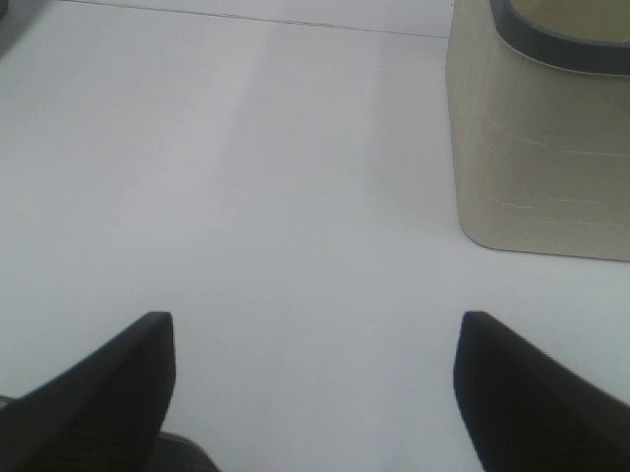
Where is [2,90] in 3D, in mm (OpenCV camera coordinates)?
(-382, -157, 608)

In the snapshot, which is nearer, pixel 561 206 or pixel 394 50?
pixel 561 206

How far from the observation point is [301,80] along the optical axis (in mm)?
619

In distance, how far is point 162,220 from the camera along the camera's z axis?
466mm

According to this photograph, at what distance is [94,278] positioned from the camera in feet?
1.39

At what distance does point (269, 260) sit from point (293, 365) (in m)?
0.10

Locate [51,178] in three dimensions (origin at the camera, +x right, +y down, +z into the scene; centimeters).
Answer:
(-26.8, -4.1, 50.5)

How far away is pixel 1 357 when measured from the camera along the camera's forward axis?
376 mm

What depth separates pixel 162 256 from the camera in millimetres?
438

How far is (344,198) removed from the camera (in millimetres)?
484

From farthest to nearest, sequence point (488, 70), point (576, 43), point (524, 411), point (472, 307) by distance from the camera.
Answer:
point (472, 307), point (488, 70), point (576, 43), point (524, 411)

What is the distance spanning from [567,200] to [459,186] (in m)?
0.10

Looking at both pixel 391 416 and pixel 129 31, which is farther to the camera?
pixel 129 31

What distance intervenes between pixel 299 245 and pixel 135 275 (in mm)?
144

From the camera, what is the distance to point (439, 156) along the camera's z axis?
52.3cm

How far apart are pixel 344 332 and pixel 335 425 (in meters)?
0.07

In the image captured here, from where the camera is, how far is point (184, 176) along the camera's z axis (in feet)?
1.66

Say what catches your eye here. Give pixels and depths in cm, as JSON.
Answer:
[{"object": "white table", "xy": [247, 148], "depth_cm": 53.4}, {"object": "beige bin", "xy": [532, 148], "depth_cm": 33.9}]
